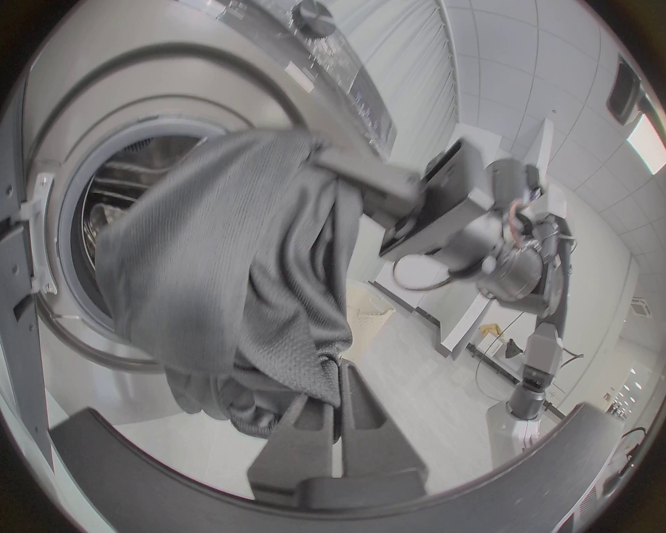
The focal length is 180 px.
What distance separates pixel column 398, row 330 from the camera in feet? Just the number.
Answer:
5.1
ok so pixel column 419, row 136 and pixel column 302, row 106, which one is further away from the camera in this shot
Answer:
pixel column 419, row 136
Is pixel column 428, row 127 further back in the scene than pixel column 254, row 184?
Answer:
yep
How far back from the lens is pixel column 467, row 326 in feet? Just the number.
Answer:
4.6
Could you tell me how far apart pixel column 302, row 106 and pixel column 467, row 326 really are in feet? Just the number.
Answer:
6.4
